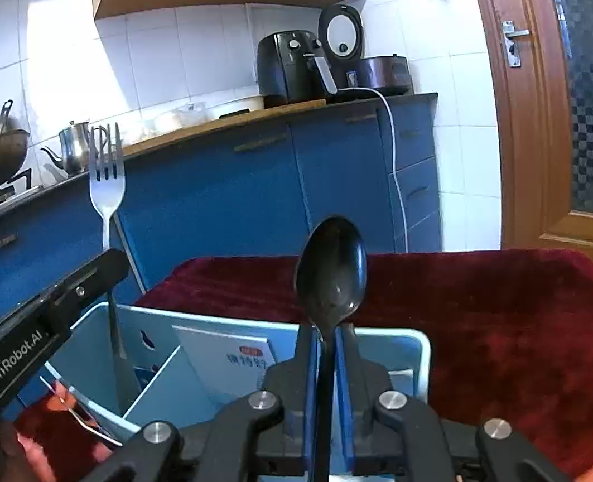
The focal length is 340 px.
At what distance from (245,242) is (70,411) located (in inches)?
23.08

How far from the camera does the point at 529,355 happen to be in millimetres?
204

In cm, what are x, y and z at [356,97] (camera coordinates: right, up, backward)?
(20.1, 49.7, -109.6)

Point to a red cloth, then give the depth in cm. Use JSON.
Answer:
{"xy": [517, 306], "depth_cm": 26.0}

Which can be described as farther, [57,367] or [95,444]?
[95,444]

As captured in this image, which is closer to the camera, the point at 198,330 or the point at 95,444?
the point at 198,330

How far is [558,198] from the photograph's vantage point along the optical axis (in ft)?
3.253

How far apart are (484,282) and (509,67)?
1084 mm

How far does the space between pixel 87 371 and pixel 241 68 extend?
1.324 metres

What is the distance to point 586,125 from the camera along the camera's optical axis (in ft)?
2.672

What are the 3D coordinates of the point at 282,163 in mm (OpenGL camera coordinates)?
(-36, 195, -843)

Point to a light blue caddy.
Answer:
[164,363]

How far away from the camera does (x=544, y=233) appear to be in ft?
3.545

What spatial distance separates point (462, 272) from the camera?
0.338 m

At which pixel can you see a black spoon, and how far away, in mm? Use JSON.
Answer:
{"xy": [328, 273], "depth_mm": 124}

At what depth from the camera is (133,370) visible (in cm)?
20.7

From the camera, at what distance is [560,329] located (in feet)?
0.699

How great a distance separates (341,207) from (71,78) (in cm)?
98.7

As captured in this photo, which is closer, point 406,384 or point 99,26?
point 406,384

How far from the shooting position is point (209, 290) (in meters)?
0.425
